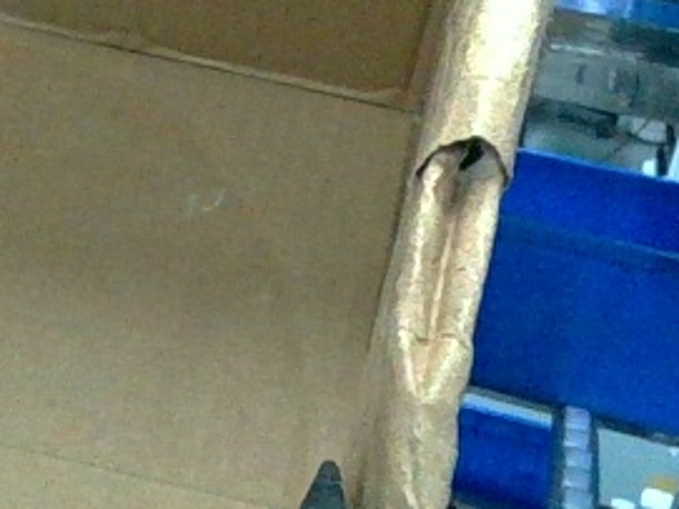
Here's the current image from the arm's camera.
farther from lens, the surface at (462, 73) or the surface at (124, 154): the surface at (124, 154)
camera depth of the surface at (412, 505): 8.2 centimeters
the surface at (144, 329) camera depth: 28.5 centimeters
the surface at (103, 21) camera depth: 32.7 centimeters
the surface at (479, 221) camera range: 9.1 centimeters
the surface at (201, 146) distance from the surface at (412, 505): 25.0 centimeters
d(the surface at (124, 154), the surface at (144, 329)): 6.3 centimeters
